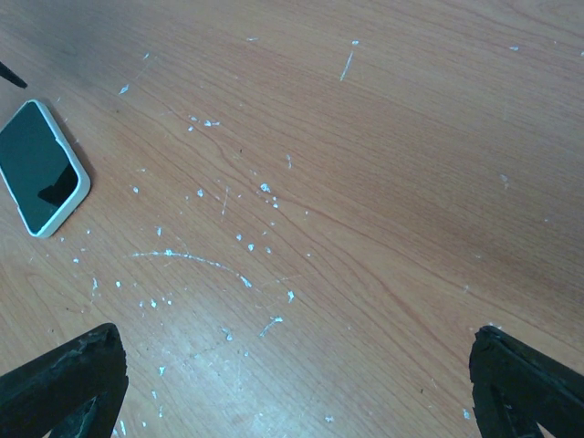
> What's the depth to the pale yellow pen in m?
not visible
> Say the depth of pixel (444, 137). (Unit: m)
0.220
